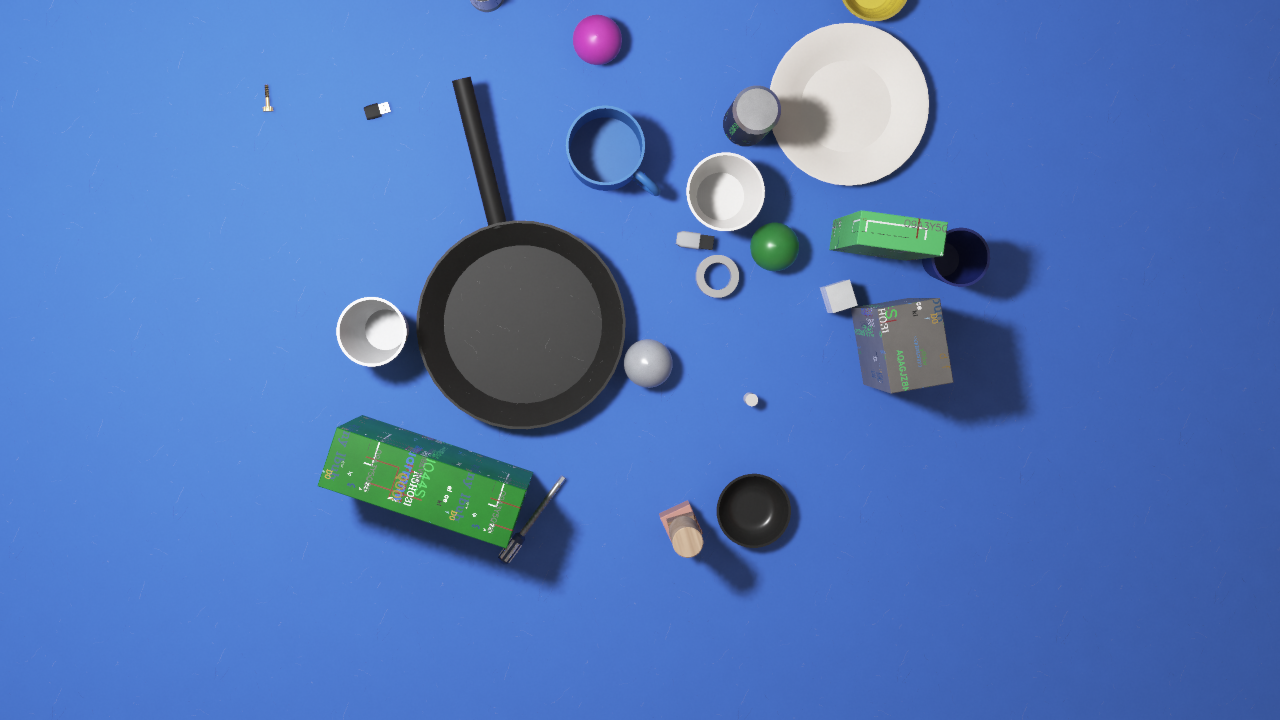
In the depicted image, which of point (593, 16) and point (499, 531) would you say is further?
point (593, 16)

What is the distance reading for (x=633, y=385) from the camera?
1706 millimetres

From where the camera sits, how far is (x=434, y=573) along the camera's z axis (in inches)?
67.30

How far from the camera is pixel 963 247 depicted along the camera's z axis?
1.680 m

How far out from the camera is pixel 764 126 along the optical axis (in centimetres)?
156.4

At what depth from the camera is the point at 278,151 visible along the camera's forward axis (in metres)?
1.684

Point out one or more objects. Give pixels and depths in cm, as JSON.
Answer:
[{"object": "can", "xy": [751, 115], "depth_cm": 156.3}, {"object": "cup", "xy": [725, 191], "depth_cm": 169.5}]

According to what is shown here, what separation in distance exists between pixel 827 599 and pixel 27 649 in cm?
94.8

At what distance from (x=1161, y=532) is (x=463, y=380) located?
2.800 ft

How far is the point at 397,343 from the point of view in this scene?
169.3 cm

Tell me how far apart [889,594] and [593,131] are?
65.3cm

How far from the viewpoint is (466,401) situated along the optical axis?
167.0 centimetres

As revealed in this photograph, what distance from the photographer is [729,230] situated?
5.333 feet

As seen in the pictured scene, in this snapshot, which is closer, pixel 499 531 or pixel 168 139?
pixel 499 531

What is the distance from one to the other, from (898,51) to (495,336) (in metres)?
0.576

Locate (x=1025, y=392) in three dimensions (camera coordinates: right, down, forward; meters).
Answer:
(0.459, 0.039, 1.719)

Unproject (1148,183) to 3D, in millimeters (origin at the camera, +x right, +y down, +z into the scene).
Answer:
(604, -210, 1712)
